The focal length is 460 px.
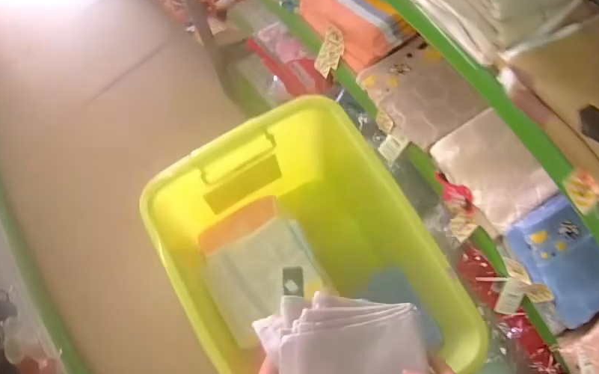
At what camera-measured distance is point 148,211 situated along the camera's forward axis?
76.5 cm

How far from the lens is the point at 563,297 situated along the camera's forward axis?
58.6 cm

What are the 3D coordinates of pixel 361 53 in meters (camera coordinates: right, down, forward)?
(0.110, -0.247, 0.807)

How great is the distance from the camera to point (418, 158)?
80.2 cm

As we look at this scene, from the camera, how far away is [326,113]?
80.3 cm

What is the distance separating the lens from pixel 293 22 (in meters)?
0.958

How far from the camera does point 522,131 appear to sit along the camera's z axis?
0.482m

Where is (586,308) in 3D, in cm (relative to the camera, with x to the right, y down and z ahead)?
(43.7, 16.6, 57.6)

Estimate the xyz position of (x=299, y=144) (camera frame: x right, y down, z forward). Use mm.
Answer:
(-1, -87, 937)

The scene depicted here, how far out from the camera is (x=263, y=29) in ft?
4.062

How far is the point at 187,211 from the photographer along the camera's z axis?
84.1 centimetres

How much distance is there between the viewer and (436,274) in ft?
2.301

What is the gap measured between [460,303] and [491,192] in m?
0.186
